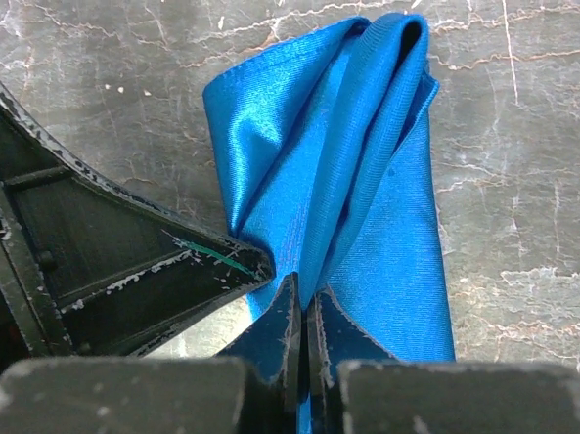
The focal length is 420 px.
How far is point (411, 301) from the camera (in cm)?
16.3
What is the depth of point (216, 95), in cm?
16.5
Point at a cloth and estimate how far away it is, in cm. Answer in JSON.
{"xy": [317, 109], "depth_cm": 16.7}
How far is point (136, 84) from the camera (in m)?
0.193
